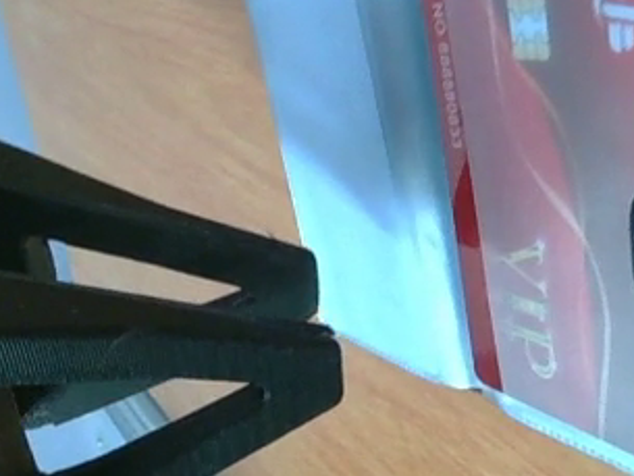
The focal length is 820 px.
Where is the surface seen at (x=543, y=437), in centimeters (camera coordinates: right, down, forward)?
(5.1, 4.5, 18.1)

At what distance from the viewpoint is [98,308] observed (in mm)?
131

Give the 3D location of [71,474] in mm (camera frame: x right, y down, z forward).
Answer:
(-46, 44, 152)

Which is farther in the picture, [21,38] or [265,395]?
[21,38]

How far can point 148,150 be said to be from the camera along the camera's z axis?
35.4 centimetres

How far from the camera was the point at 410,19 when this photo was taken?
0.16m

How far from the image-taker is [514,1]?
0.13m

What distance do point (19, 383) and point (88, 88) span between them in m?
0.30

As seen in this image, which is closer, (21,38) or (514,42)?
(514,42)

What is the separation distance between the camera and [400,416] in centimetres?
23.7

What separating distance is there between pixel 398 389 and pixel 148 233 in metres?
0.10

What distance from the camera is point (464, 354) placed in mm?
177

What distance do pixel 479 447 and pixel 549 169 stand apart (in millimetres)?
94

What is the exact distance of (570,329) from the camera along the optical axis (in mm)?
145

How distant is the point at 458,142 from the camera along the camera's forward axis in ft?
0.51

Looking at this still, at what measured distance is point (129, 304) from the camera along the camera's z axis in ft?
0.44

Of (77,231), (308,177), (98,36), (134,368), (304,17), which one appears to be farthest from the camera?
(98,36)

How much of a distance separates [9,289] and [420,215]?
0.277 feet

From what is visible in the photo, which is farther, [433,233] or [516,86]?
[433,233]

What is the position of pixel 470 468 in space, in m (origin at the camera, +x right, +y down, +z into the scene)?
(0.040, 0.061, 0.213)

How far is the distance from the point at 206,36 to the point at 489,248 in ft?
0.47

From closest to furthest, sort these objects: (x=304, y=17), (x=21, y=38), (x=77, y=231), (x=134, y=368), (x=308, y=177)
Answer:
1. (x=134, y=368)
2. (x=77, y=231)
3. (x=304, y=17)
4. (x=308, y=177)
5. (x=21, y=38)
